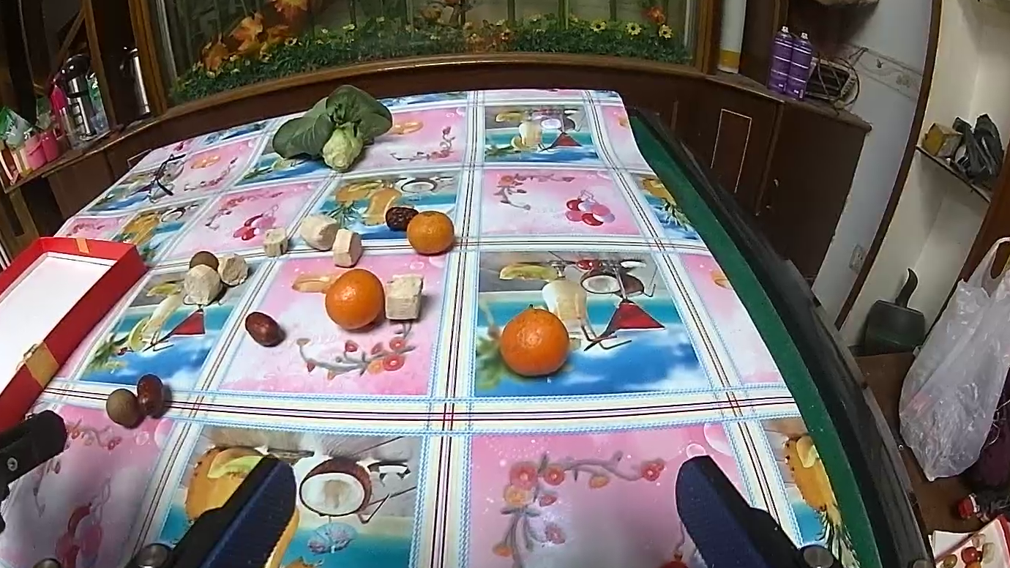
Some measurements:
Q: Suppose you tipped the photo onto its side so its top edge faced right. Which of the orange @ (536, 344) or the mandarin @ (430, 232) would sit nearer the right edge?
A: the mandarin
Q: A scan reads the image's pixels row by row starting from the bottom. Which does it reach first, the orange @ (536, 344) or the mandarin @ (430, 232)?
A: the orange
